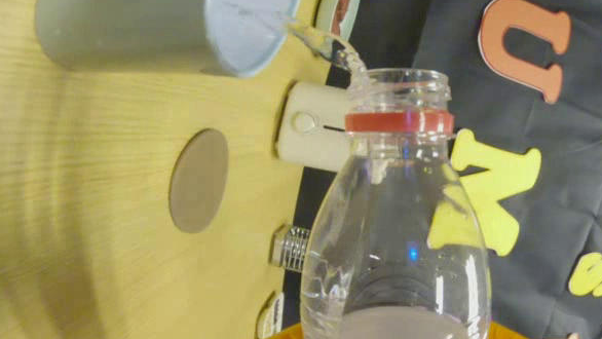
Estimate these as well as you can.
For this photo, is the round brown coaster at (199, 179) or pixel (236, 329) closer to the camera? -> the round brown coaster at (199, 179)
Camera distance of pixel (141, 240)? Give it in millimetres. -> Roughly 224 mm.
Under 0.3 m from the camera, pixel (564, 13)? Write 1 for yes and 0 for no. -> 0
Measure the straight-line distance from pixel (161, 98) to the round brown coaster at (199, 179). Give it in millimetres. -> ~106 mm
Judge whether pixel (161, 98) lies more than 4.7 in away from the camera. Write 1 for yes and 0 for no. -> 1
